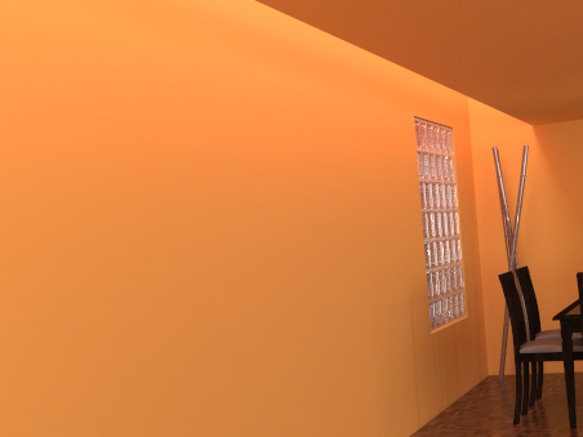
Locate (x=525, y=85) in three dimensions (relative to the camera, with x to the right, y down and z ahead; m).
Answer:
(1.12, -0.63, 5.68)

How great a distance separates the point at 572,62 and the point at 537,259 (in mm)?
3217

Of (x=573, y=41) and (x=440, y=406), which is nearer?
(x=573, y=41)

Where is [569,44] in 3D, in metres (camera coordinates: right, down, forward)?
(1.05, -0.65, 4.49)

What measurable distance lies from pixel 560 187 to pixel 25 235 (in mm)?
5831

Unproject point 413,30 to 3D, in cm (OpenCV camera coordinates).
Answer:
(39, -61, 383)

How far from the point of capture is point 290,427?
4295 millimetres

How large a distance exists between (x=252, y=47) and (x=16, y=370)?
1987 millimetres

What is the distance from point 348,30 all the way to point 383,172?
2223 millimetres

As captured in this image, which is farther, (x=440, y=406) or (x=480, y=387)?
(x=480, y=387)

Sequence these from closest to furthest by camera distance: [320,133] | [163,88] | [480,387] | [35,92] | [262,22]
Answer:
[35,92] → [163,88] → [262,22] → [320,133] → [480,387]

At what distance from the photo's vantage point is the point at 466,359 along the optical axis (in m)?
7.46

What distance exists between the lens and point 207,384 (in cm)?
361

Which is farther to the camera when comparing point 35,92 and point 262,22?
point 262,22

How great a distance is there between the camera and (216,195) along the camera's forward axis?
3.82 meters

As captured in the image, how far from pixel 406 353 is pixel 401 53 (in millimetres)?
2188

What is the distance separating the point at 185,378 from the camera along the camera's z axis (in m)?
3.46

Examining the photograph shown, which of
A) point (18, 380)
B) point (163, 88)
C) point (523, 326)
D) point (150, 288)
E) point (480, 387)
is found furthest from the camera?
point (480, 387)

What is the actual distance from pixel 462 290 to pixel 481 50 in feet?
11.1

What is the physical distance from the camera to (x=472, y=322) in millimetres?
7749

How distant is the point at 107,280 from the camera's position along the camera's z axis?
10.1 ft

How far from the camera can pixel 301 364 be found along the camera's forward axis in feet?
14.7

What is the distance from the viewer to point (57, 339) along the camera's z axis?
2.80 m
